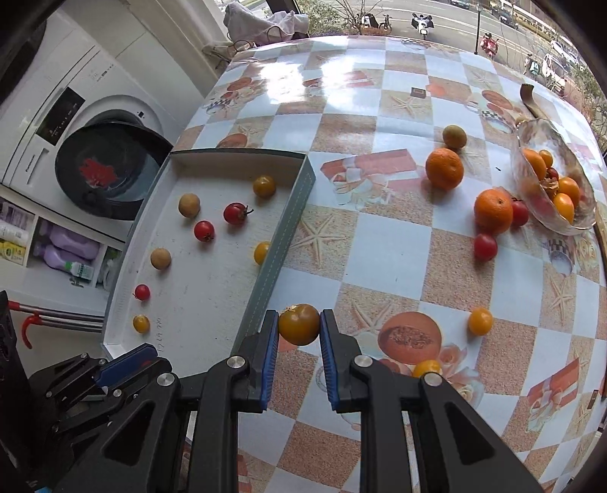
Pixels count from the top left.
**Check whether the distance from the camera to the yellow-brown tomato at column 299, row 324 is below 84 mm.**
No

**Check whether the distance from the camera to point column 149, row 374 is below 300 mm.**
Yes

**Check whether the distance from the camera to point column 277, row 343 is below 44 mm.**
No

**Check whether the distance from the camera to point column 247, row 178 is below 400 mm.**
Yes

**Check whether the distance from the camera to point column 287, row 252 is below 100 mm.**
No

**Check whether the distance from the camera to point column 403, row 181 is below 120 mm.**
No

